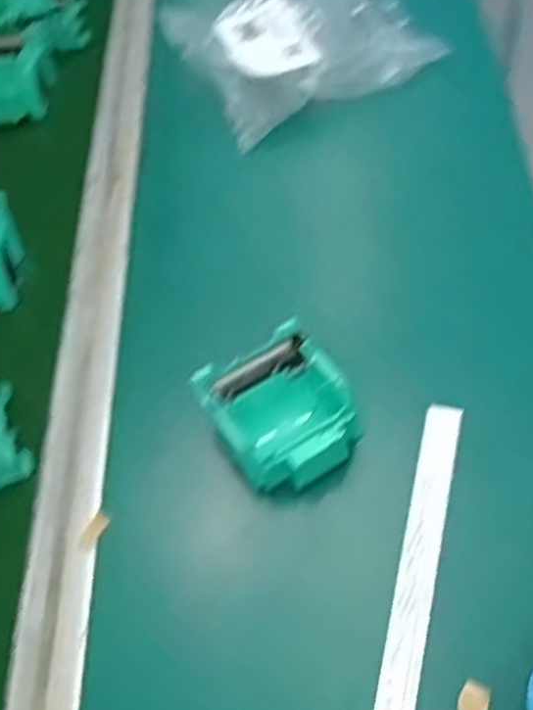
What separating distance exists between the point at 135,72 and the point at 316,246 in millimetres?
223

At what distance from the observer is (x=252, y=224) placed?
62.1cm

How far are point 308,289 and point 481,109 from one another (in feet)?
0.62

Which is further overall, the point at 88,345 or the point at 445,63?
the point at 445,63

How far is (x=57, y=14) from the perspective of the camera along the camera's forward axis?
713mm

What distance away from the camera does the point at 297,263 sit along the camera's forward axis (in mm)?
613

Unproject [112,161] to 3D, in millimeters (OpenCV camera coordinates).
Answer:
(-119, -150, 610)

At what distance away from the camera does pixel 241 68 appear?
60.7 cm

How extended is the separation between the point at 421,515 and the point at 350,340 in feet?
0.69

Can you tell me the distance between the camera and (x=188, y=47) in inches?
24.80

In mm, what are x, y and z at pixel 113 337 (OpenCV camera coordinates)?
(-101, -11, 513)

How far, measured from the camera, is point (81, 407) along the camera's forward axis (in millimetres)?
478

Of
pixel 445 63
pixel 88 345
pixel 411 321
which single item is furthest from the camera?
pixel 445 63

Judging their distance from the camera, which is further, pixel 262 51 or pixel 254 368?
pixel 262 51

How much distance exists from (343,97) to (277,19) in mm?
90

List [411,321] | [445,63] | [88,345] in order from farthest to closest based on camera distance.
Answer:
[445,63]
[411,321]
[88,345]

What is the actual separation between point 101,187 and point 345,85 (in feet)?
0.68

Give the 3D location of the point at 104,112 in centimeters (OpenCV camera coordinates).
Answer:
(-13.4, -20.1, 65.6)

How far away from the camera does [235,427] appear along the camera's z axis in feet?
1.38

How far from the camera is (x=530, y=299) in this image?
1.619 ft

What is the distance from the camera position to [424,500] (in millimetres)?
417

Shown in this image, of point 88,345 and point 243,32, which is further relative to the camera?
point 243,32
